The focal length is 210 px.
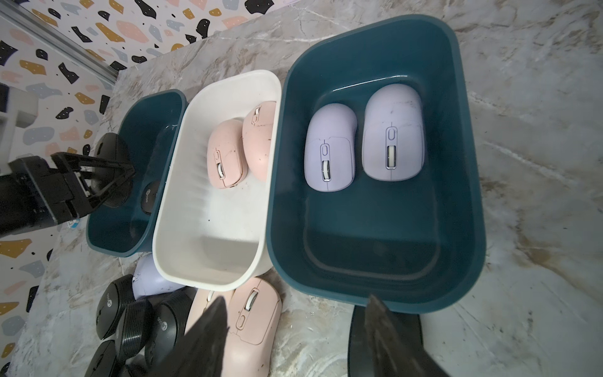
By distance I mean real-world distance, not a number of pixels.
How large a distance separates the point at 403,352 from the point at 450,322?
0.535ft

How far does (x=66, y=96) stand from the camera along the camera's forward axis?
0.556 metres

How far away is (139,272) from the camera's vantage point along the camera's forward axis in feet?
0.978

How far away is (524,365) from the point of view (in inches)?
6.18

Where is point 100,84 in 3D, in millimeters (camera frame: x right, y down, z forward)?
(-575, -281, 616)

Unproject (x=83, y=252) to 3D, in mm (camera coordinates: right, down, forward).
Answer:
(-442, 125, 436)

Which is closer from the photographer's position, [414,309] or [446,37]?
[414,309]

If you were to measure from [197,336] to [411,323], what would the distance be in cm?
17.5

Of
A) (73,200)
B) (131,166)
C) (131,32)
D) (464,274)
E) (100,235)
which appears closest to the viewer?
(464,274)

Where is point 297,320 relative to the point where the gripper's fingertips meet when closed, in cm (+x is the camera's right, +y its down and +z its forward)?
(0.0, 8.4, 13.5)

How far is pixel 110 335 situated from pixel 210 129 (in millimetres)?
335

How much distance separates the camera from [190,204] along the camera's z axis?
1.001ft

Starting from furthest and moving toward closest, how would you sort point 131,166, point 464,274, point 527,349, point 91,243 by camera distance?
point 91,243, point 131,166, point 527,349, point 464,274

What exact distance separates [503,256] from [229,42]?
1.677ft

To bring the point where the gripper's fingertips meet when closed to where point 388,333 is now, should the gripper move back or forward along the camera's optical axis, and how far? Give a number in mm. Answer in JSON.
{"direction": "back", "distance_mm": 22}

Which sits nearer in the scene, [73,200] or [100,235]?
[73,200]

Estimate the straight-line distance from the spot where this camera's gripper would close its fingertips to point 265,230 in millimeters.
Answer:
109

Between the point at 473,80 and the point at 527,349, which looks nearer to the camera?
the point at 527,349

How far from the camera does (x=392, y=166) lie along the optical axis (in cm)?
20.7

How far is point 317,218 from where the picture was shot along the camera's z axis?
0.807ft

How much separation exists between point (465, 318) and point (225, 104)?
366 mm

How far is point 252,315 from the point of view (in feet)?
0.723

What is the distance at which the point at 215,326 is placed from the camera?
0.082 meters

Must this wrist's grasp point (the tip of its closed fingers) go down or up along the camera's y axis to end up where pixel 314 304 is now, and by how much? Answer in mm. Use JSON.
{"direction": "down", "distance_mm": 67}

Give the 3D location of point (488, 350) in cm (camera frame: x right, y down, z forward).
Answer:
(15.2, 12.0, 16.6)

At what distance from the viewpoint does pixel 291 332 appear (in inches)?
9.03

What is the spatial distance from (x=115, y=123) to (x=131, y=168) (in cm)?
35.5
